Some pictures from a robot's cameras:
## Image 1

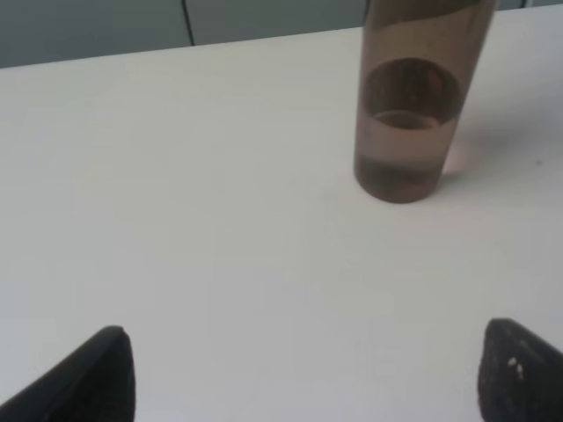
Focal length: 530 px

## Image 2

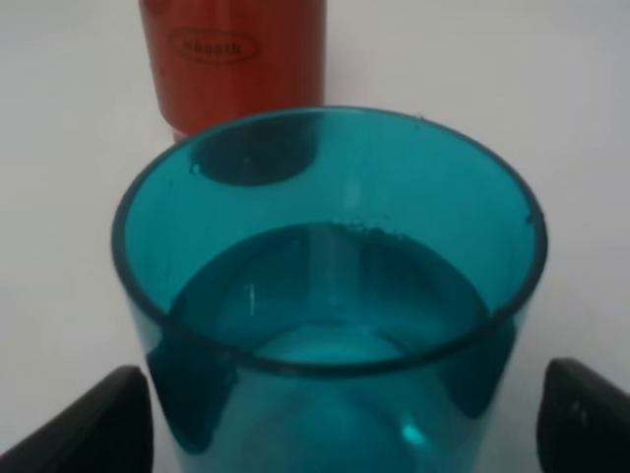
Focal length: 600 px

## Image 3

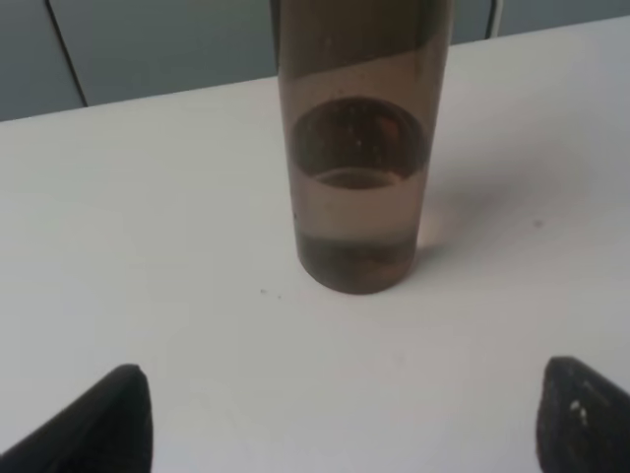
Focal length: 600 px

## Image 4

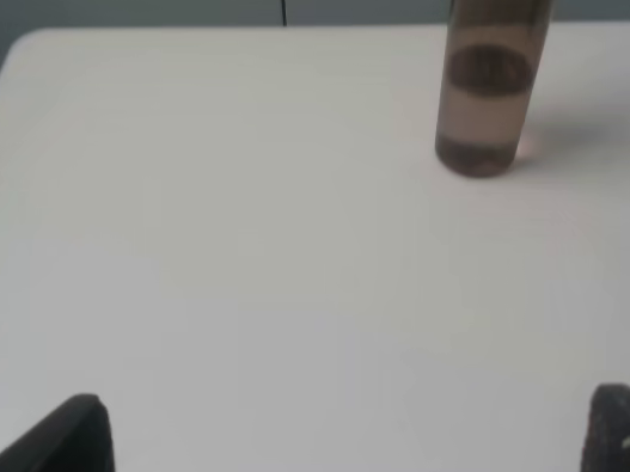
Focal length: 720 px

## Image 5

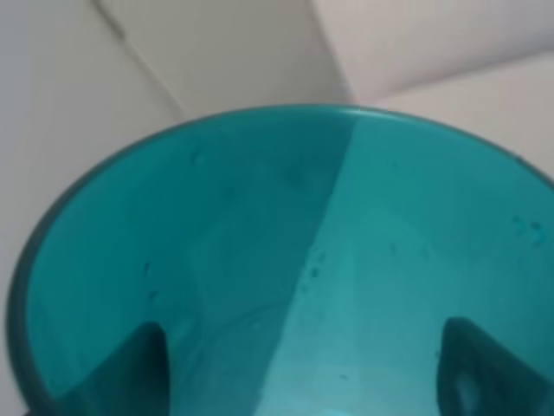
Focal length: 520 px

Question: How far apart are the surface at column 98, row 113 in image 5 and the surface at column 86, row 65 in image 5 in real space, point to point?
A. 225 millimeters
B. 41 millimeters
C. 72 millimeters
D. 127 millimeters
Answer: B. 41 millimeters

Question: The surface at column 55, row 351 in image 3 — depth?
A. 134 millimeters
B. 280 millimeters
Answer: B. 280 millimeters

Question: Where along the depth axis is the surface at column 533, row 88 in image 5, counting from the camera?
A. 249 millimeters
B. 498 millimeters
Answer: B. 498 millimeters

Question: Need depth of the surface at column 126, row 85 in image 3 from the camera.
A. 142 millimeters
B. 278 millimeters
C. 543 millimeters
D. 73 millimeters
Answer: C. 543 millimeters

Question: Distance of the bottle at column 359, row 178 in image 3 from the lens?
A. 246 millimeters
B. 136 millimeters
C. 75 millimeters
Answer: A. 246 millimeters

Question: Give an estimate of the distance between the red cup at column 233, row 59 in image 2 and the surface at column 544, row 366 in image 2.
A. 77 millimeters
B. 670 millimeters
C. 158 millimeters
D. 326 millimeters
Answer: C. 158 millimeters

